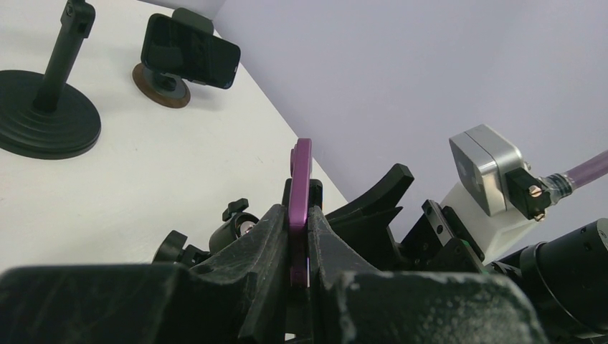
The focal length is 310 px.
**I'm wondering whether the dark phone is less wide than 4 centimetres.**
nope

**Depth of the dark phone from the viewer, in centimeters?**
44.9

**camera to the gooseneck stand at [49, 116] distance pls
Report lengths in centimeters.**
33.1

